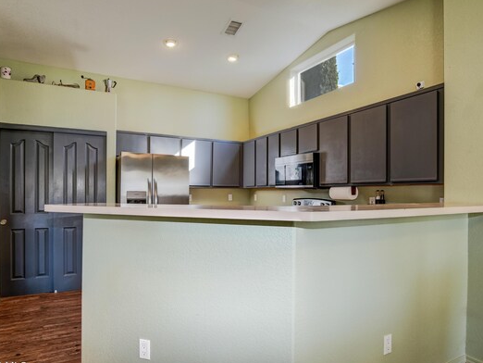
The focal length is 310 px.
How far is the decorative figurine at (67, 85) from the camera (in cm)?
406.6
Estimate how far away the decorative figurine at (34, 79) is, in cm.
387.4
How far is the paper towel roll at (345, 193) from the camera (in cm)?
352.7
